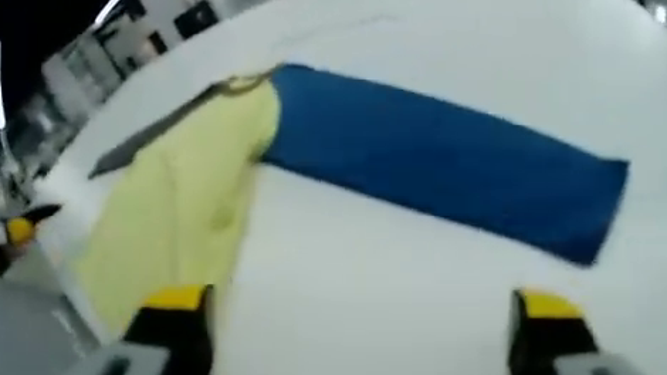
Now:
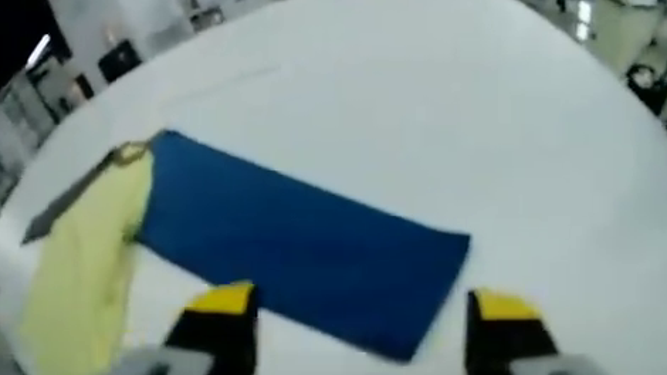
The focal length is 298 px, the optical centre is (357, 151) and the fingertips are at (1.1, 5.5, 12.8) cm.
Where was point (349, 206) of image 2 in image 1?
[507, 128]
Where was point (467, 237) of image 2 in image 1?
[625, 164]
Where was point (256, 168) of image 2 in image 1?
[403, 93]
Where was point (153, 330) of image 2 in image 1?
[287, 246]
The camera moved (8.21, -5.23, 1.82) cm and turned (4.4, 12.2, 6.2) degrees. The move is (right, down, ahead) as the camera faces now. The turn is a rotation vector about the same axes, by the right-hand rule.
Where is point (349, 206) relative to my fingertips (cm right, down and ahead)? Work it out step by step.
In image 1: (507, 128)
Lens distortion: too large to triangulate
Depth ≈ 22.2 cm
Right of the camera = (x - centre x) × depth / focal length = (349 - 357) × 22.2 / 298 = -0.6 cm
Down from the camera = (y - centre y) × depth / focal length = (206 - 151) × 22.2 / 298 = 4.1 cm
From the fingertips = (right, down, depth) - fingertips = (-0.6, 4.1, 22.2) - (1.1, 5.5, 12.8) = (-1.7, -1.4, 9.4) cm
If I closed now, would that point be between the fingertips? no
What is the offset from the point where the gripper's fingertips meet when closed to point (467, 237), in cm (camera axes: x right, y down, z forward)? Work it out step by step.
In image 1: (625, 164)
Lens distortion: too large to triangulate
Depth ≈ 17.7 cm
Right of the camera ≈ 7.1 cm
Down from the camera ≈ 5.6 cm
From the fingertips = (right, down, depth) - fingertips = (7.1, 5.6, 17.7) - (1.1, 5.5, 12.8) = (6.0, 0.1, 4.9) cm
If I closed now, would that point be between the fingertips? no
